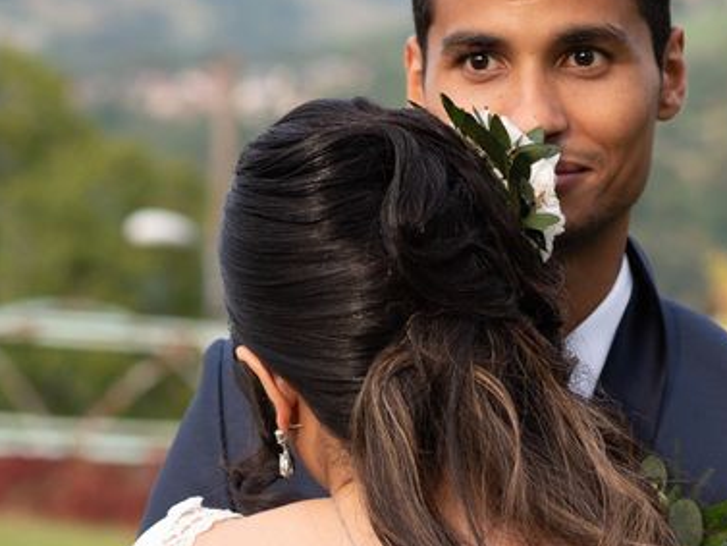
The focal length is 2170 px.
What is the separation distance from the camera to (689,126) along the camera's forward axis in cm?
5966

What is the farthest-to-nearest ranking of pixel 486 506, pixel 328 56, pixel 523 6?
1. pixel 328 56
2. pixel 523 6
3. pixel 486 506

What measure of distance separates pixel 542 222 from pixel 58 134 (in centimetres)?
5203

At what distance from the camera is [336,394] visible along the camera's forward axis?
8.28ft

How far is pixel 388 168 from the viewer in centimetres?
253

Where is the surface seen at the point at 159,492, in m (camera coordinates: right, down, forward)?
(-0.30, 0.32, 3.17)

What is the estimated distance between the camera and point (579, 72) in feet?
10.0

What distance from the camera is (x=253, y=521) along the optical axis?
2.55 m

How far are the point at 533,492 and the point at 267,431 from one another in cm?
43

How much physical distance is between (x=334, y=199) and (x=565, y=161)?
2.08ft

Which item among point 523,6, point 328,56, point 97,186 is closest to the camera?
point 523,6

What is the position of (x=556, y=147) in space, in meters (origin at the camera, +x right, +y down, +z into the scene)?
(0.25, -0.16, 2.79)

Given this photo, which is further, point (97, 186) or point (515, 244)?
point (97, 186)

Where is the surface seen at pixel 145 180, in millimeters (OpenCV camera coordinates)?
(-5281, -2247, 52724)

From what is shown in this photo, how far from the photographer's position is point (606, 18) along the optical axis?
9.98 feet

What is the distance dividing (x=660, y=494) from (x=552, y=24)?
72 centimetres

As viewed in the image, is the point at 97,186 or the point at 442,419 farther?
the point at 97,186

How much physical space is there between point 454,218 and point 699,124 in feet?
187

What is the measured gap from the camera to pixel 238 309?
2.59 metres

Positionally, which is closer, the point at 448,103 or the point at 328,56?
the point at 448,103

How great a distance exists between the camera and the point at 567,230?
3106mm

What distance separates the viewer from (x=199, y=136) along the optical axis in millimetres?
77989

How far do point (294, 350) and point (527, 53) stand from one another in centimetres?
70
